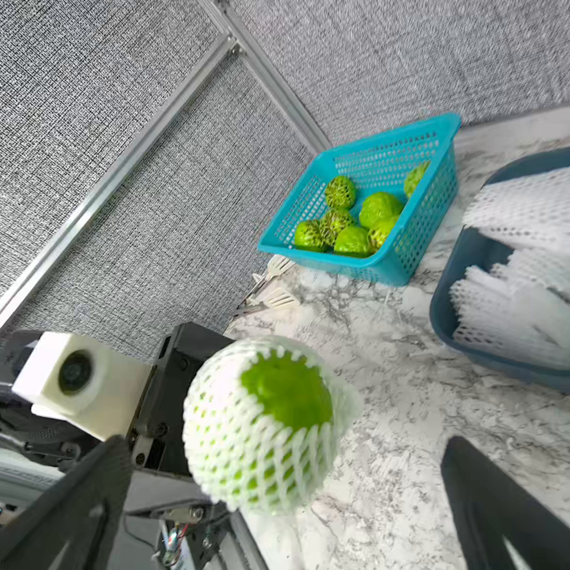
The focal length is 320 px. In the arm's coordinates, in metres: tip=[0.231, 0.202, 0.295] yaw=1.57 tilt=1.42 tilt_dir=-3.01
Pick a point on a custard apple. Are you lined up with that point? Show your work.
Custard apple: at (285, 389)
Spot straight below the gripper: below the image
Error right in the image ≈ -0.014 m
Error up in the image ≈ 0.034 m
Image right, in the arm's axes = (cos(yaw), sin(yaw)) = (cos(1.57), sin(1.57)) = (0.001, 1.000)
Image up, in the arm's axes = (-sin(yaw), cos(yaw)) = (-1.000, 0.001)
Move = error right · image right + error up · image up = -0.014 · (0.001, 1.000) + 0.034 · (-1.000, 0.001) = (-0.034, -0.014) m
New position = tip + move = (0.231, 0.202) + (-0.034, -0.014) = (0.197, 0.188) m
Distance to move = √((-0.034)² + (-0.014)²) = 0.037 m
Lined up (within 0.02 m)? 0.037 ≥ 0.02, so no
